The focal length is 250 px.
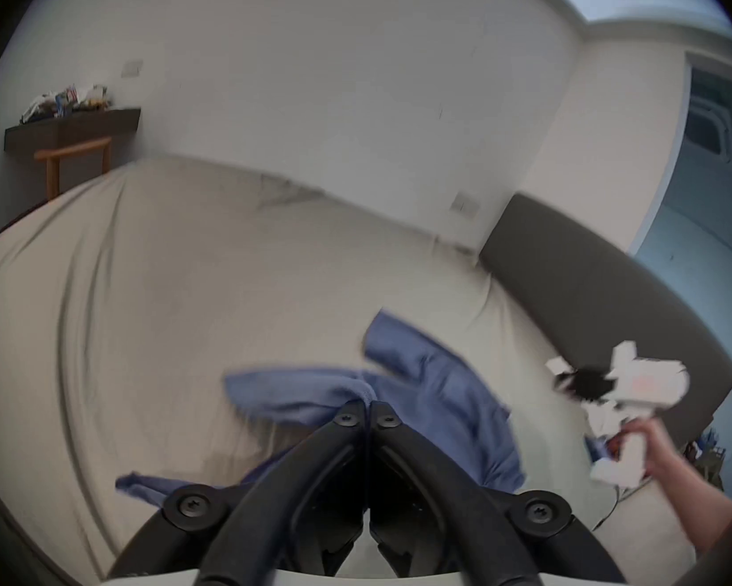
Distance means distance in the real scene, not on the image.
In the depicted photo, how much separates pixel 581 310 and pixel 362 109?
132.4 cm

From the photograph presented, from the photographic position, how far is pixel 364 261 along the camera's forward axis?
78.0cm

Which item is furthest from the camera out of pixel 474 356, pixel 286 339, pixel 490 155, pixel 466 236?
pixel 466 236

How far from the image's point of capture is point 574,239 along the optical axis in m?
0.843

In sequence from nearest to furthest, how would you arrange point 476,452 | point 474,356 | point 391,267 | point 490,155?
point 476,452
point 474,356
point 391,267
point 490,155

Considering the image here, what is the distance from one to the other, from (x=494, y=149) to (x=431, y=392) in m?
1.385

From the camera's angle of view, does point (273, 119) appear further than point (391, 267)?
Yes

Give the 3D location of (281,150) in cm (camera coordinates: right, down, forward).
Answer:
(-42.5, -70.9, 108.7)

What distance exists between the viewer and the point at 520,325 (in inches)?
34.70

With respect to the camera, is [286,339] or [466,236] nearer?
[286,339]

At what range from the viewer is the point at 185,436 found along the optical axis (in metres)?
0.218

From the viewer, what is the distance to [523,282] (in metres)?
1.105

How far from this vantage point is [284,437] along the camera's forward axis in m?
0.276

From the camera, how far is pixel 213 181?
34.01 inches

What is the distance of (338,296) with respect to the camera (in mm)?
580

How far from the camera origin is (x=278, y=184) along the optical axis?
3.645 feet

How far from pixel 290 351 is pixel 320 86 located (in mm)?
1199

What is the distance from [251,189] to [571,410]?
55.46 inches

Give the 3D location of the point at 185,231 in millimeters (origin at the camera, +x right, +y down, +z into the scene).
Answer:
(-465, -157, 529)

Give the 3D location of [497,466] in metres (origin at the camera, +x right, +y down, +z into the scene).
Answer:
(0.191, 0.256, 0.281)

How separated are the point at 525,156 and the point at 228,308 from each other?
1.674 meters

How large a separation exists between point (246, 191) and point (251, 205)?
0.158m

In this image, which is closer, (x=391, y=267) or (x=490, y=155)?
(x=391, y=267)
